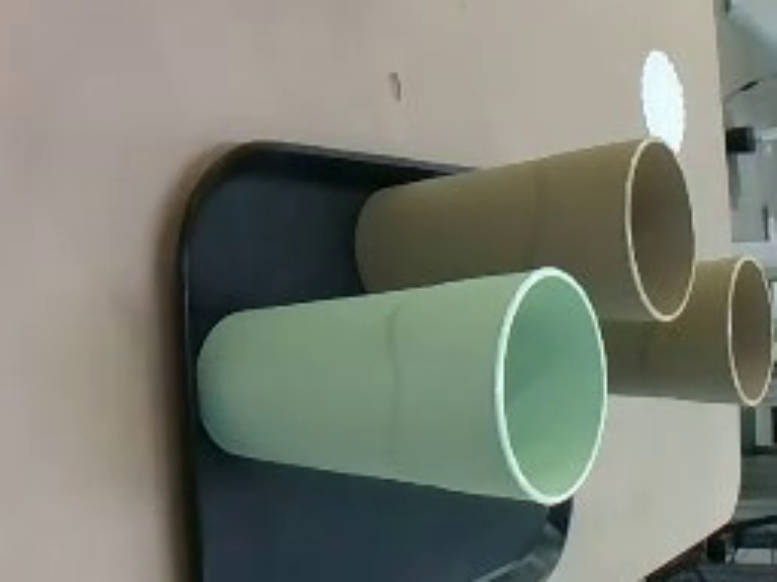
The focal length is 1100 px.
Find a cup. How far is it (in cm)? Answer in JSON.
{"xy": [459, 386], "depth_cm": 37.6}
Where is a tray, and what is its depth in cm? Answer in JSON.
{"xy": [332, 571], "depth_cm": 53.2}
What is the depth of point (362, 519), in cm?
55.6
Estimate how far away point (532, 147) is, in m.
0.74
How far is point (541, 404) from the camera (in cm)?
44.5
